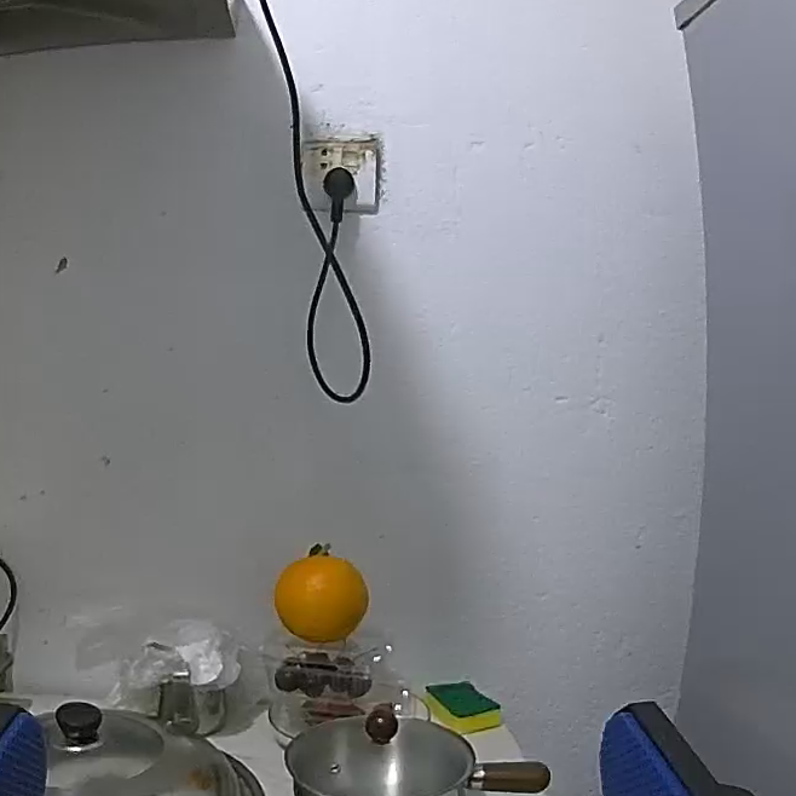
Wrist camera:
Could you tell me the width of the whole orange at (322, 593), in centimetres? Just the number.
9.2
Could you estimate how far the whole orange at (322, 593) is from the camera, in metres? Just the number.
0.723
